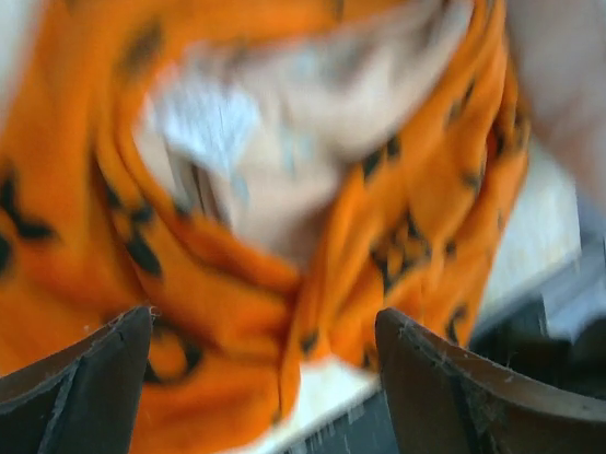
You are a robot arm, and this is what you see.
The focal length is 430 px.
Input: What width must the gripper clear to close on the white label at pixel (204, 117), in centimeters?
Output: 5.6
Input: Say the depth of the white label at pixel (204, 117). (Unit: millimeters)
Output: 243
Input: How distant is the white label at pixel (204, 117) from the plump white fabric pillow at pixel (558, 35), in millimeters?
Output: 340
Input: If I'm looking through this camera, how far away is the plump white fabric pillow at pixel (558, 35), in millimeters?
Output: 371
